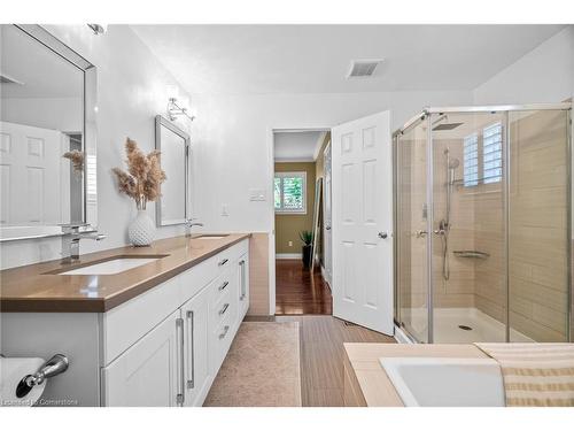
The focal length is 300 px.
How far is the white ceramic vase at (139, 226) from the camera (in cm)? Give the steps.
Edges: (141, 209), (141, 246)
Physical size ≈ 23.7 cm
Apparent size = 246 − 209 = 37 px
Distance = focal length × physical size / apparent size = 300 × 23.7 / 37 = 192.2 cm
